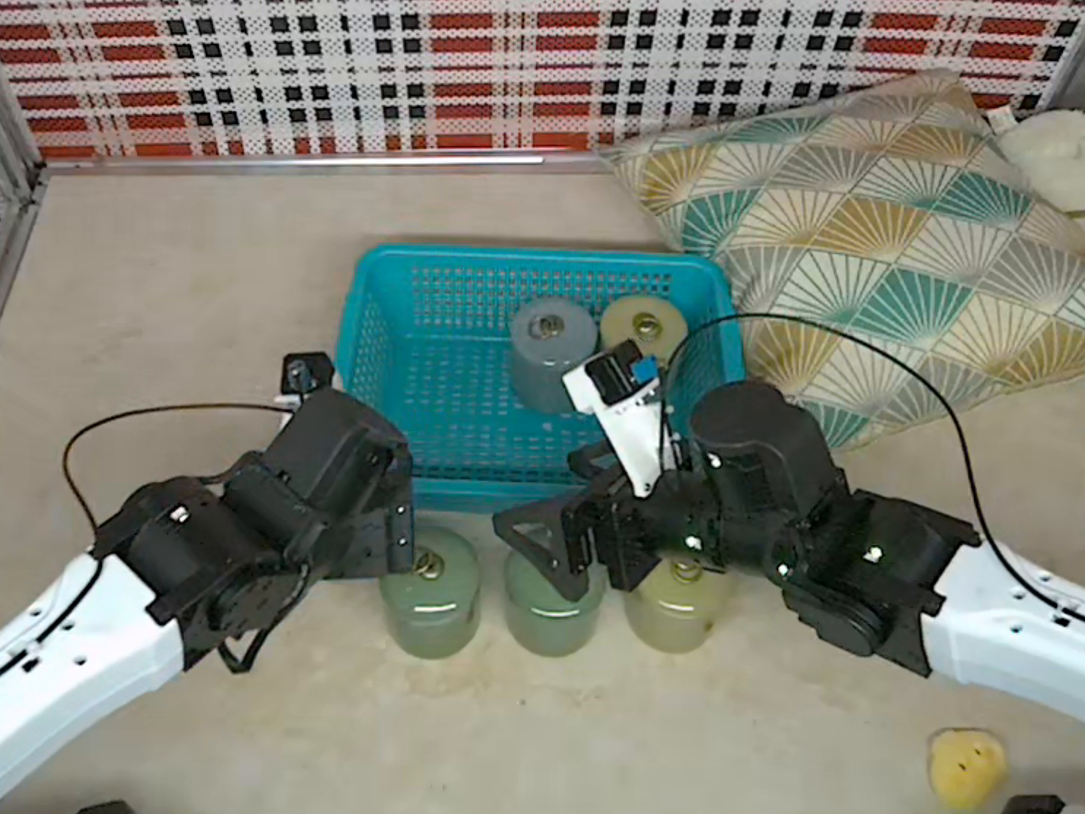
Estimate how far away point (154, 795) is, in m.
0.82
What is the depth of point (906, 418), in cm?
91.2
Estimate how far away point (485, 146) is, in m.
1.29
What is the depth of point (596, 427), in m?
0.69
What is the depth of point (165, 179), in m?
1.27
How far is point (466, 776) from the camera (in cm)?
83.5
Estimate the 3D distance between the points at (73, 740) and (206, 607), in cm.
8.2
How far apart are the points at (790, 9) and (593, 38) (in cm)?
21.2
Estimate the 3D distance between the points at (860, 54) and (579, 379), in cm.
68.7
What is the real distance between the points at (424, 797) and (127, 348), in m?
0.53
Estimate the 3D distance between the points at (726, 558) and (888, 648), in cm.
10.7
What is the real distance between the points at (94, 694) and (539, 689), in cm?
46.8
